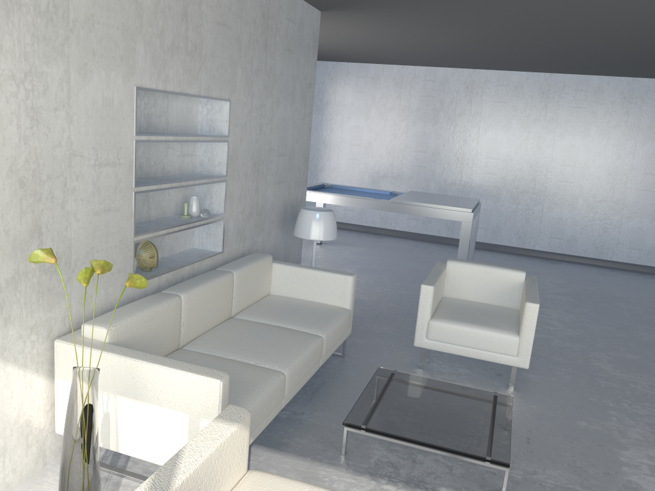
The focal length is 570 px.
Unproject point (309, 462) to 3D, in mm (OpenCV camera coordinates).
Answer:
(-87, 1032, 2697)

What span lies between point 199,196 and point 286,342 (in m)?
1.22

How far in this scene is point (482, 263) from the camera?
424 cm

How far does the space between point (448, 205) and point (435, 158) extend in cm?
240

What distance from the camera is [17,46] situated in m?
2.05

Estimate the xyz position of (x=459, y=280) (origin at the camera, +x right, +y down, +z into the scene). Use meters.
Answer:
(0.99, 0.27, 4.26)

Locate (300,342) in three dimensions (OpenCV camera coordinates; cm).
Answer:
(-15, 54, 317)

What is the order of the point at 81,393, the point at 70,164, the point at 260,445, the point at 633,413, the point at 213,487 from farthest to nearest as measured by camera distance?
the point at 633,413, the point at 260,445, the point at 70,164, the point at 81,393, the point at 213,487

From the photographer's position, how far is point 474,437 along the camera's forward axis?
2684mm

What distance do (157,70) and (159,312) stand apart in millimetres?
1204

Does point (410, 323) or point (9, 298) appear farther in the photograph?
point (410, 323)

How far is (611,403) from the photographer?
11.8ft

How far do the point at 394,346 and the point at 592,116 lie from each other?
16.5ft

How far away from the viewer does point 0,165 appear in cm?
206

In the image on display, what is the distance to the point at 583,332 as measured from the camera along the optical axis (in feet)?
16.3

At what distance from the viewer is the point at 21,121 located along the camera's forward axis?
211 cm

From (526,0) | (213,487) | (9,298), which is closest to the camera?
(213,487)

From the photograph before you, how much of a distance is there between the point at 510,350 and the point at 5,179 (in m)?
2.96

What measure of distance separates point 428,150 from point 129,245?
19.9 feet

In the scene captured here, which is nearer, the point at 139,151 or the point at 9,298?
the point at 9,298

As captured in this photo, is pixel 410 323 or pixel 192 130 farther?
pixel 410 323

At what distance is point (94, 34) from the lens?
2.39m

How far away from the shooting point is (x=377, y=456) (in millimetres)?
2792
